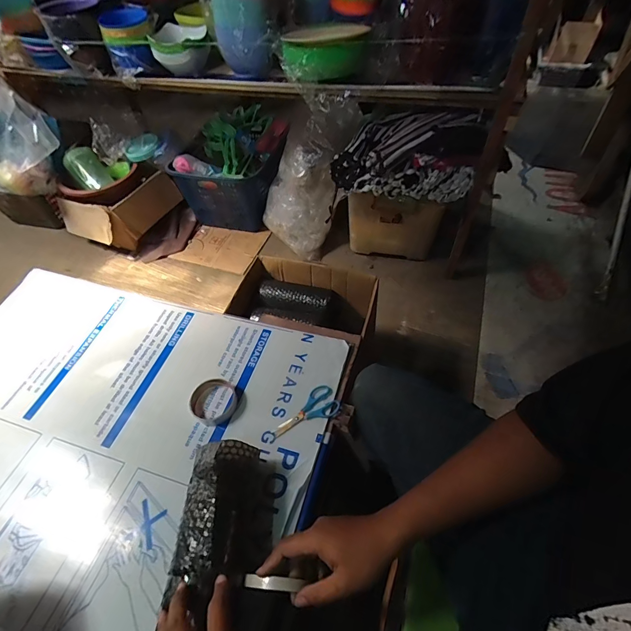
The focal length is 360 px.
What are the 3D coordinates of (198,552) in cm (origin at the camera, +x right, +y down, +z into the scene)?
(-14.0, 28.4, 42.9)

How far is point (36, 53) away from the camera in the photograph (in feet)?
3.859

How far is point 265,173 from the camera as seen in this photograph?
1.511 meters

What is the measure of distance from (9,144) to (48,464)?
1355mm

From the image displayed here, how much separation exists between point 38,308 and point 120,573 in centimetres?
59.6

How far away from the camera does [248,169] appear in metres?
1.547

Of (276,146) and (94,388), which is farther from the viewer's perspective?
(276,146)

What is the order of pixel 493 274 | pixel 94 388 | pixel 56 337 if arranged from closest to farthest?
pixel 94 388 → pixel 56 337 → pixel 493 274

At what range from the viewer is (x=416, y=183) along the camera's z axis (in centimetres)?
111.9

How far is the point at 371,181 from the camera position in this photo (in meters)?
1.140

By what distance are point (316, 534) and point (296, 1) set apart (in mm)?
1449

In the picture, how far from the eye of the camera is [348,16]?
3.273 ft

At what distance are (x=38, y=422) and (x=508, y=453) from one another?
2.498 feet

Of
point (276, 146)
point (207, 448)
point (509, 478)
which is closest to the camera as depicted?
point (509, 478)

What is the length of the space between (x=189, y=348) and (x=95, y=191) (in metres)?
1.150

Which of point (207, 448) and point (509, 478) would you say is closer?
point (509, 478)

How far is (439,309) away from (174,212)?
1233 mm

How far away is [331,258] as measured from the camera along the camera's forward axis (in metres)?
1.486

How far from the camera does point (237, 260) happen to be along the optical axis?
59.68 inches

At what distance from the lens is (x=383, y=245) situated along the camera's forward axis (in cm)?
146.8

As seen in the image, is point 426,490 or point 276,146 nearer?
point 426,490

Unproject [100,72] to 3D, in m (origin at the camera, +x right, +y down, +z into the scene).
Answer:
(-0.687, -0.778, 1.142)

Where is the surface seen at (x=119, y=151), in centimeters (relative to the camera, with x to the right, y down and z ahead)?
(-81.8, -68.8, 149.4)
